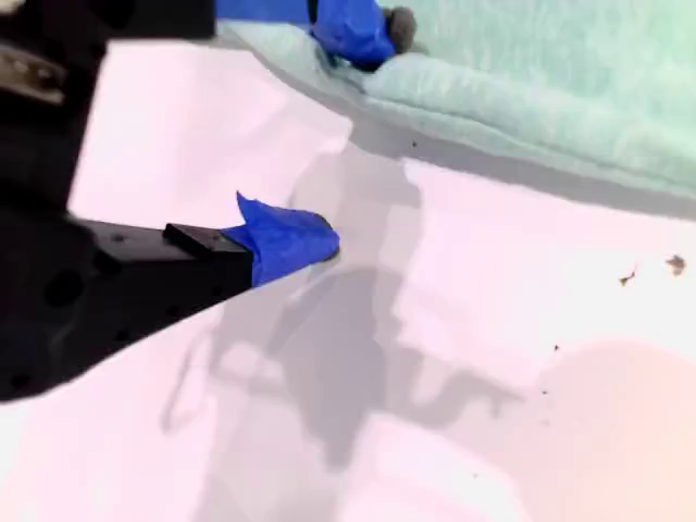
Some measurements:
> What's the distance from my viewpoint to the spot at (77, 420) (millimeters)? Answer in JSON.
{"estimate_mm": 173}
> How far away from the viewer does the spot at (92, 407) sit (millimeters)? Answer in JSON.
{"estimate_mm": 170}
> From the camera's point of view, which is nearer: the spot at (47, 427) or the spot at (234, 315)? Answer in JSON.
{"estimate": "spot at (234, 315)"}
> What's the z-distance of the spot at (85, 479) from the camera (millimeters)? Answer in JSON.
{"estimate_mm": 163}
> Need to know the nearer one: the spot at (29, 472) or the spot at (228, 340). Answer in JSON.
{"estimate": "spot at (228, 340)"}
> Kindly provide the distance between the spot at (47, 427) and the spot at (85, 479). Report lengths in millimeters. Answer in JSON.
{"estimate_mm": 37}
